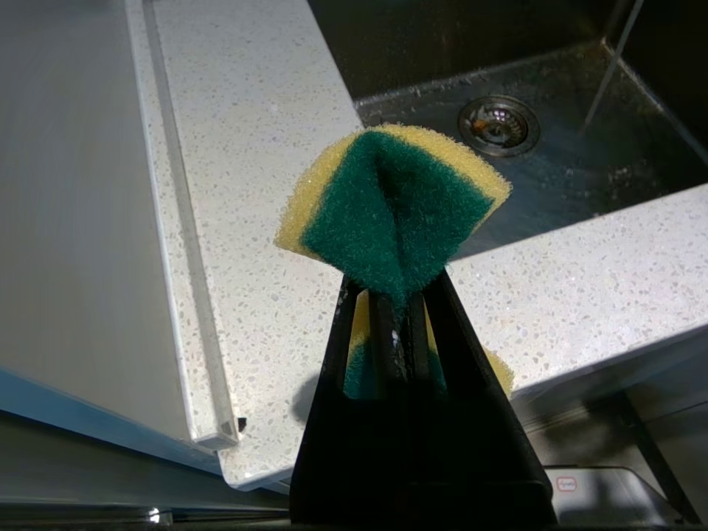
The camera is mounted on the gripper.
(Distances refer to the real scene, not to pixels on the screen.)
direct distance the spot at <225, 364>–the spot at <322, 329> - 6.7 cm.
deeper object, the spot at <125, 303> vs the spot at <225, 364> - The spot at <225, 364>.
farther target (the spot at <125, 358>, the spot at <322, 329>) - The spot at <322, 329>.
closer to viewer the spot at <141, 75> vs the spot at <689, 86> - The spot at <141, 75>.
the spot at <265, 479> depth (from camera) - 28.5 cm.
